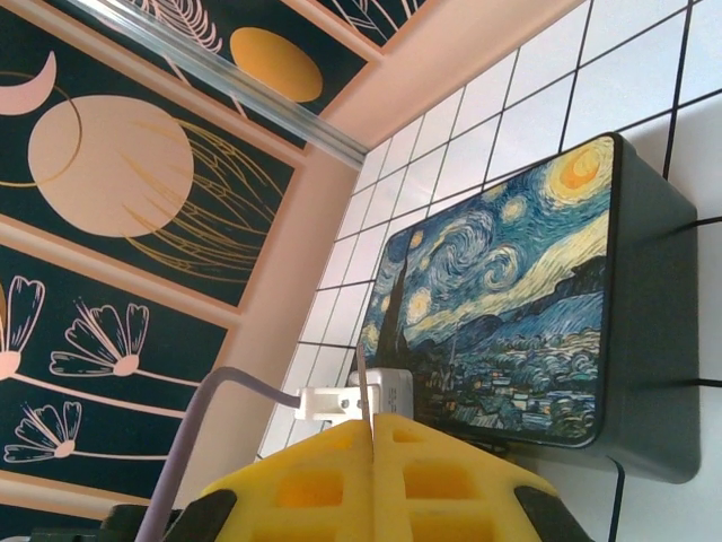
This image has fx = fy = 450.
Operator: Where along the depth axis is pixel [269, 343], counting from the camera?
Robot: 33.3 in
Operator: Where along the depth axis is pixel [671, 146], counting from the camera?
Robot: 12.3 in
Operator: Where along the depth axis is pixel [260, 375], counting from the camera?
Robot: 32.8 in
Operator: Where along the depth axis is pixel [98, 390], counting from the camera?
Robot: 28.2 in
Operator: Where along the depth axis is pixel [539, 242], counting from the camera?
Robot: 10.4 in
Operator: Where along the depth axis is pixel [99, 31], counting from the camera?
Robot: 30.3 in
